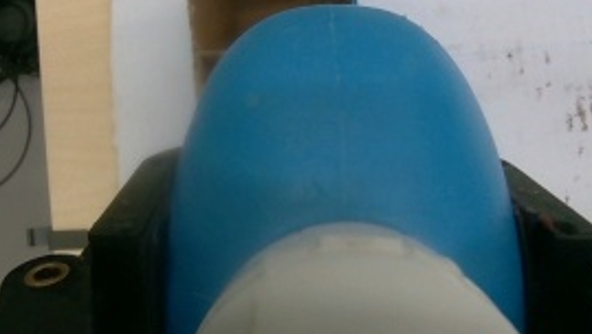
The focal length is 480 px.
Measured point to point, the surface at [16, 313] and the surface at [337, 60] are 0.06 m apart.
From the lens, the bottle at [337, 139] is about 0.08 m away.
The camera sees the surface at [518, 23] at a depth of 0.43 m.
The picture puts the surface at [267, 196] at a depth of 0.07 m.
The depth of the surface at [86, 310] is 0.06 m.
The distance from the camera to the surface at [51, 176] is 0.49 m.
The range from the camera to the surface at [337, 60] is 0.08 m.
